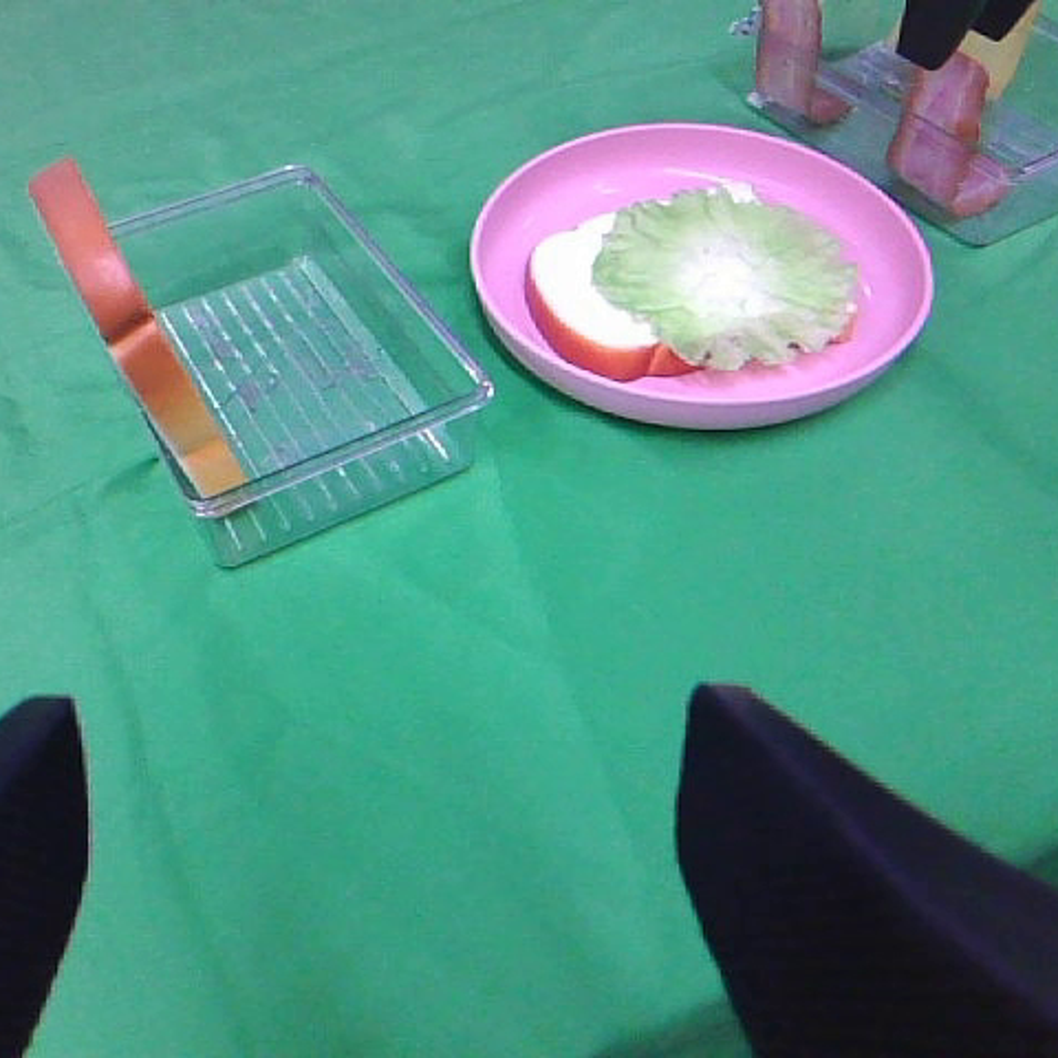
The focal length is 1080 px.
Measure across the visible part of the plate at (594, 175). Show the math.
True size ~ 20.7 cm
Edges: (472, 276), (931, 276)
Size in pixels = 931 - 472 = 459 px
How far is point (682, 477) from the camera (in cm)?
46.5
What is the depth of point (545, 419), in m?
0.491
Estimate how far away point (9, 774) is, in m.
0.098
